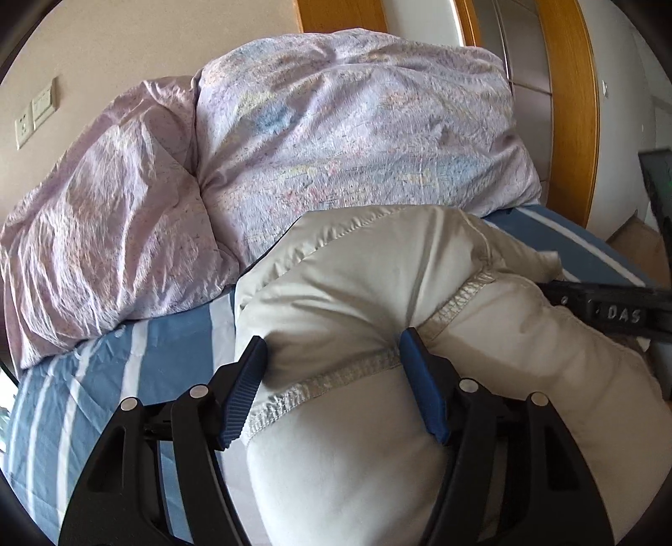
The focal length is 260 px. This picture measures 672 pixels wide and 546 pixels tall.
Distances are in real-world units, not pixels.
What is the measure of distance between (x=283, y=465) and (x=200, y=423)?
4.1 centimetres

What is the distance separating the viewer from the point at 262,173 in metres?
0.292

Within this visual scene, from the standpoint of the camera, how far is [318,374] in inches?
4.04

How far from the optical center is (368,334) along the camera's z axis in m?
0.112

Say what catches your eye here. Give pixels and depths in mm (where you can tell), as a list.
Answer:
- blue striped bed sheet (168, 345): 246 mm
- crumpled lilac duvet (336, 147): 287 mm
- puffy cream padded jacket (378, 273): 122 mm
- wall socket (34, 114)

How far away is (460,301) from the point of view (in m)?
0.113

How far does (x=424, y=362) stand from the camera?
8.6 cm

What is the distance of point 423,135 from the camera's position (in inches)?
11.02

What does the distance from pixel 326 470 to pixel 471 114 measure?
42.6 centimetres

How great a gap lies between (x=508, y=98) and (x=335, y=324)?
51.3 centimetres

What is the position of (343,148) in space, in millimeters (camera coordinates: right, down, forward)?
(10, -149, 284)

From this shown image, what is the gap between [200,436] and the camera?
0.169 ft

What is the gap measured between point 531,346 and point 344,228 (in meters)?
0.111

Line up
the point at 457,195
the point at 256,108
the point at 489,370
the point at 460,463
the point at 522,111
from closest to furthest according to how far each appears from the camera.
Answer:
the point at 460,463
the point at 489,370
the point at 256,108
the point at 457,195
the point at 522,111

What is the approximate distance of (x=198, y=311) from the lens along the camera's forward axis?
0.944 feet

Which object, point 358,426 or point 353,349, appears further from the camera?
point 353,349

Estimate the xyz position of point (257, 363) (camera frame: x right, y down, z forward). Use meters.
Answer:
(-0.032, 0.038, 0.099)

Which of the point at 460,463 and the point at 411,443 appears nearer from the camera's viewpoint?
the point at 460,463
